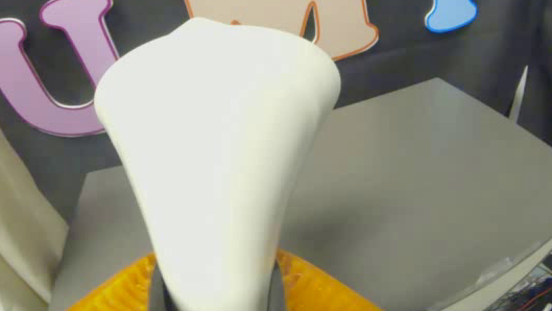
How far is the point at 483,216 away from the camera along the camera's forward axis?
11.58 inches

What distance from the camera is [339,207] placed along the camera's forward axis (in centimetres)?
35.8

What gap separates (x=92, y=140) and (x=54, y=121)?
0.088m

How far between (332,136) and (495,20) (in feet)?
1.961

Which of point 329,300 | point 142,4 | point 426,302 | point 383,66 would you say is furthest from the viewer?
point 383,66

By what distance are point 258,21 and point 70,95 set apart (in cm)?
36.9

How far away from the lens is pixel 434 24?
614 mm

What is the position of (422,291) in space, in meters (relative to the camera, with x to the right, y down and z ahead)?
(0.127, 0.136, 0.243)

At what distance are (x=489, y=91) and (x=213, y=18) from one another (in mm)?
767

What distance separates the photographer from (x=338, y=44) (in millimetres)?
591

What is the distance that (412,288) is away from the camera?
0.814 ft

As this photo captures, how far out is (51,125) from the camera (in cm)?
54.0

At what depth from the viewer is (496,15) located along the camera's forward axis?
0.629 metres

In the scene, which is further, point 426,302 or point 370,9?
point 370,9

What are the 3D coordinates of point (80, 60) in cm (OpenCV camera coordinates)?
(-32.5, -17.6, 47.3)

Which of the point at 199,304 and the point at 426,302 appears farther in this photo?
the point at 426,302

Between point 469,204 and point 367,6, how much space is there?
0.445m

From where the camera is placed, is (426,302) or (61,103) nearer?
(426,302)

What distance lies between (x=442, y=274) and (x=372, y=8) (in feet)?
1.740

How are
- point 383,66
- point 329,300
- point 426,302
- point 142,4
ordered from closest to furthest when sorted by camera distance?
point 329,300 < point 426,302 < point 142,4 < point 383,66

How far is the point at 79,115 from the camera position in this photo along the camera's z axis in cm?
54.3

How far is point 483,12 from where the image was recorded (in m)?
0.619

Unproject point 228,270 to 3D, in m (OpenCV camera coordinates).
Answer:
(-0.014, 0.045, 0.106)
